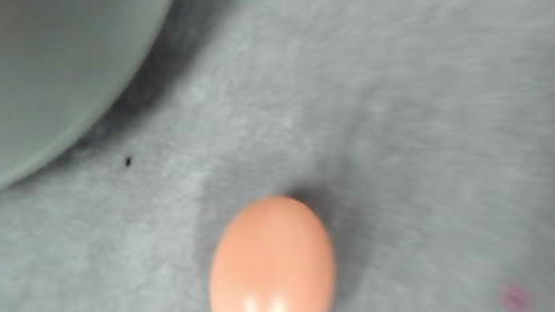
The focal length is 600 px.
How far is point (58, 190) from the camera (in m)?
0.254
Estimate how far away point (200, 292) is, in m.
0.237
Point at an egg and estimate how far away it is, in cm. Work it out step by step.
Pixel: (270, 288)
Opposite edges: (209, 282), (334, 282)
Apparent size = 334 - 209 = 125 px
True size ~ 4.3 cm
Distance = focal length * true size / apparent size = 600 * 4.3 / 125 = 20.6 cm
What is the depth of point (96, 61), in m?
0.202
